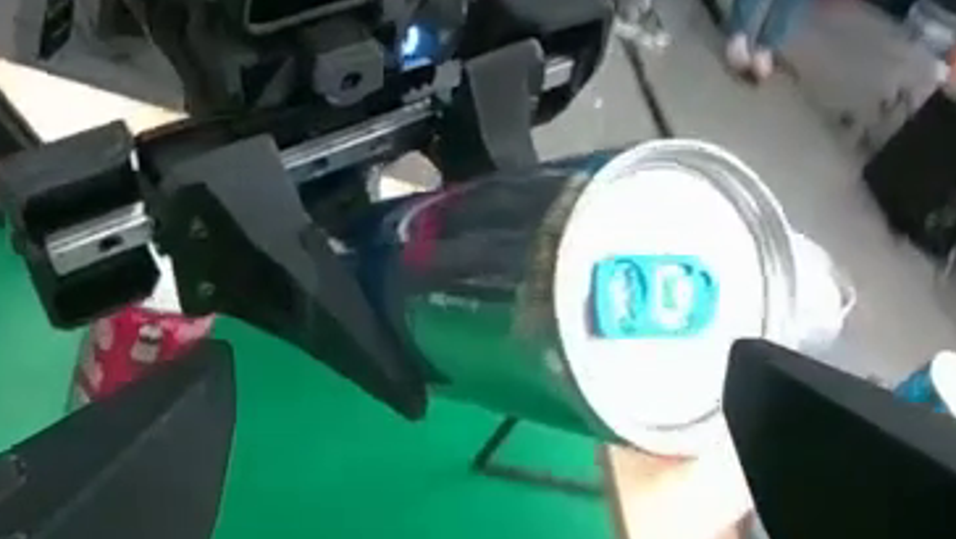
The vertical direction in the picture that takes the slim blue-tabbed can at pixel (954, 387) to the silver can at pixel (510, 258) is up.
the depth move for the silver can at pixel (510, 258) to reach the slim blue-tabbed can at pixel (954, 387), relative to the camera, is farther
In the photo, the slim blue-tabbed can at pixel (954, 387) appears, relative to the silver can at pixel (510, 258), more to the right.
